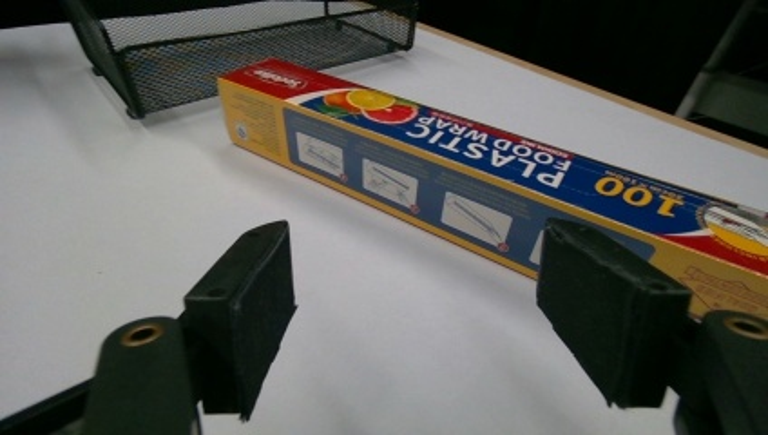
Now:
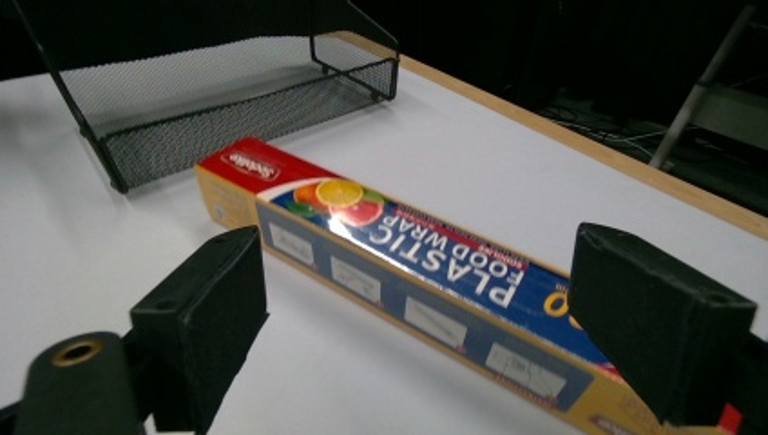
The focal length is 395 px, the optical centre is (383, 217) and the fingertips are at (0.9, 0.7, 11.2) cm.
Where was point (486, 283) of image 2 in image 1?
[533, 169]
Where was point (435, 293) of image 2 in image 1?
[479, 178]
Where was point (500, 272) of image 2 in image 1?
[546, 161]
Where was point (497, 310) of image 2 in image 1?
[547, 191]
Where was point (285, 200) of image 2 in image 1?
[314, 103]
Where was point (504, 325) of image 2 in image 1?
[556, 203]
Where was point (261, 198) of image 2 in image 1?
[289, 102]
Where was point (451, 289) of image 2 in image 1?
[497, 174]
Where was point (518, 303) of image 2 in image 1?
[568, 185]
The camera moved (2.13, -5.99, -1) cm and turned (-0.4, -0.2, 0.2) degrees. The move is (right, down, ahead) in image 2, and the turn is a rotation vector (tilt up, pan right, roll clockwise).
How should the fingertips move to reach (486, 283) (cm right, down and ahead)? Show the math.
Same point in image 1: (533, 169)
Lens distortion: small
With the camera's turn undone = (533, 169) rotated by (0.4, 0.2, -0.2) degrees = (535, 166)
Shift in y = 166 - 283 = -117 px
Pixels from centre = 166 - 217 = -51 px
Depth = (focal length * move down - pixels from centre * move ahead) / shift = (395 * (-5.99) - (-51) * (-1)) / (-117) = (-2366.05 - 51) / (-117) = -2417.05 / (-117) = 20.7 cm
Right of the camera = (x - centre x) * depth / focal length = (486 - 383) * 20.7 / 395 = 5.4 cm
Down from the camera = (y - centre y) * depth / focal length = (283 - 217) * 20.7 / 395 = 3.5 cm
From the fingertips = (right, down, depth) - fingertips = (5.4, 3.5, 20.7) - (0.9, 0.7, 11.2) = (4.5, 2.8, 9.5) cm
Is that point where the fingertips would close? no
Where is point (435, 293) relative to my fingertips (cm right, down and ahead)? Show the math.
Same point in image 1: (479, 178)
Lens distortion: small
With the camera's turn undone = (479, 178) rotated by (0.4, 0.2, -0.2) degrees = (480, 175)
Shift in y = 175 - 293 = -118 px
Pixels from centre = 175 - 217 = -42 px
Depth = (focal length * move down - pixels from centre * move ahead) / shift = (395 * (-5.99) - (-42) * (-1)) / (-118) = (-2366.05 - 42) / (-118) = -2408.05 / (-118) = 20.4 cm
Right of the camera = (x - centre x) * depth / focal length = (435 - 383) * 20.4 / 395 = 2.7 cm
Down from the camera = (y - centre y) * depth / focal length = (293 - 217) * 20.4 / 395 = 3.9 cm
From the fingertips = (right, down, depth) - fingertips = (2.7, 3.9, 20.4) - (0.9, 0.7, 11.2) = (1.8, 3.2, 9.2) cm
Is that point where the fingertips would close? no
